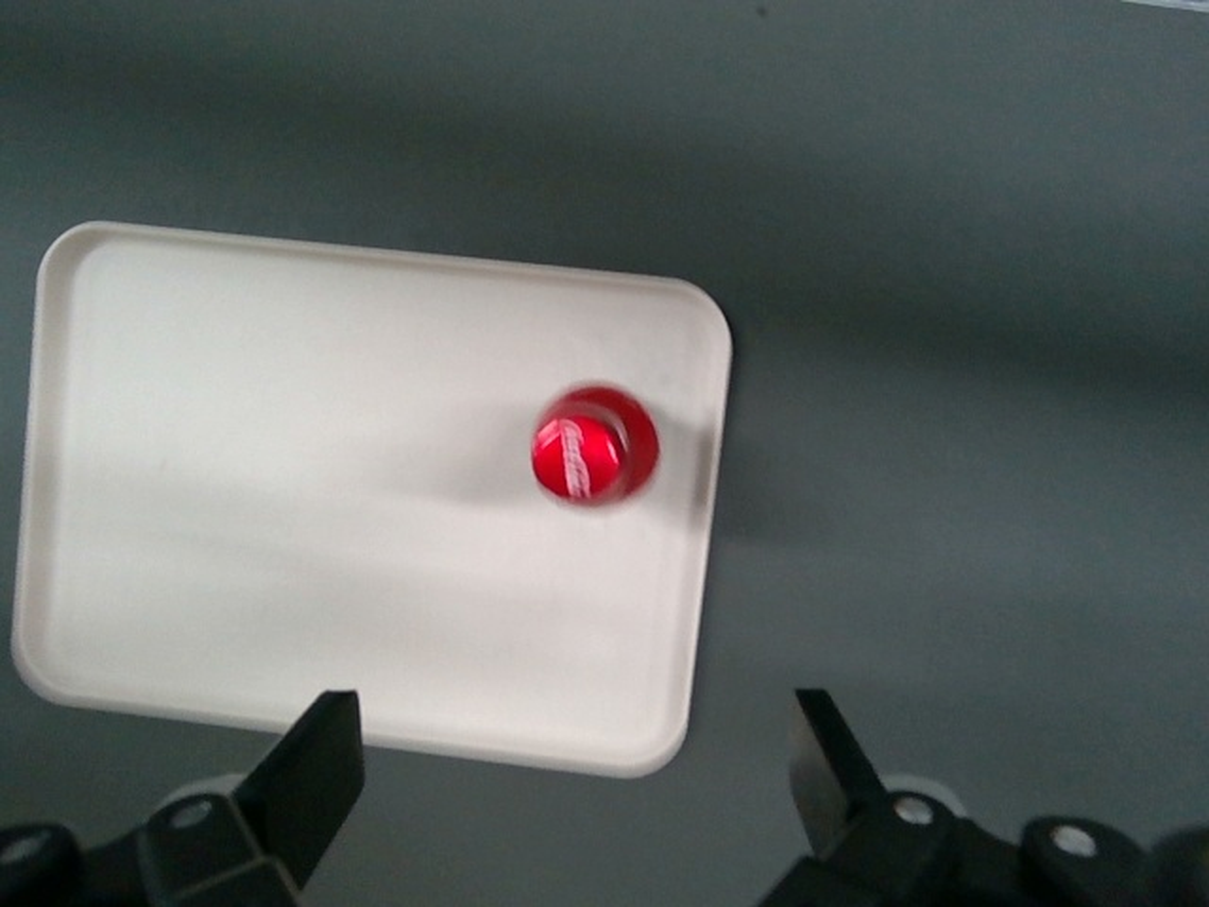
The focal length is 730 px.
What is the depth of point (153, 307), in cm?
40.8
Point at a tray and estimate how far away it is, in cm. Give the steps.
Location: (286, 475)
Edge pixels: (24, 459), (710, 535)
Apparent size = √((710 − 24)² + (535 − 459)²) = 690 px
Actual size ≈ 39.4 cm
Depth = focal length × actual size / apparent size = 730 × 39.4 / 690 = 41.7 cm
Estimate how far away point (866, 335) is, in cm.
40.1
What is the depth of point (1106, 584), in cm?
40.6
